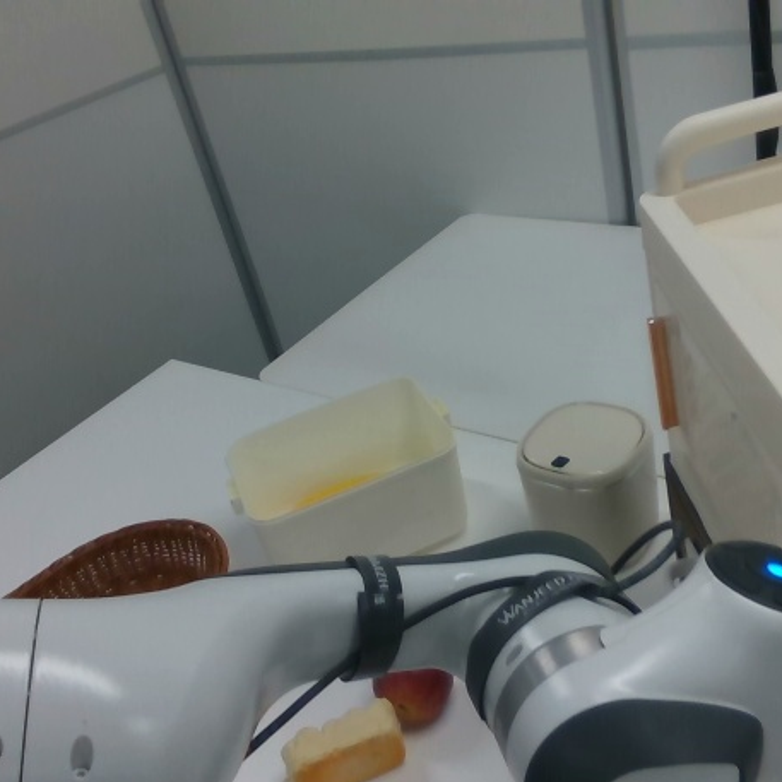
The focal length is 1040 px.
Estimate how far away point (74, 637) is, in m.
0.41
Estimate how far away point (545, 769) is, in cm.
46.7
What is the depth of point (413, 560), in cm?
56.9
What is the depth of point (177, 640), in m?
0.42
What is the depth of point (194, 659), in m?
0.42
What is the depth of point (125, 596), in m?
0.45
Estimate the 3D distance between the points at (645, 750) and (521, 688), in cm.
6.6
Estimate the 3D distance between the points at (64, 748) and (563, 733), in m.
0.21
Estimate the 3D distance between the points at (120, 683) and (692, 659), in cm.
25.0
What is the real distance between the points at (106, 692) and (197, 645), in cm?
4.3
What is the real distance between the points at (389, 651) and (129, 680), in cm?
17.8
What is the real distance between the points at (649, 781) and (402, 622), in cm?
15.0
